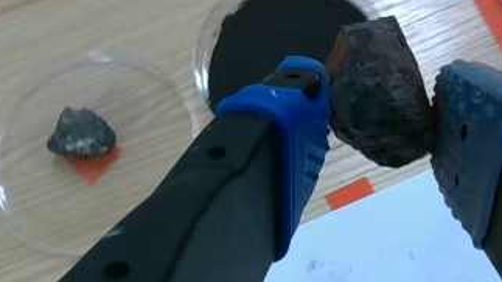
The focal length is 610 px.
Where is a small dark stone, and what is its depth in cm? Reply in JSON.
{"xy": [81, 136], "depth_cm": 25.8}
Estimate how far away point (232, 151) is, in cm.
10.3
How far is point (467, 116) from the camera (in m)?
0.128
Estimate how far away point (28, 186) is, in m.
0.270
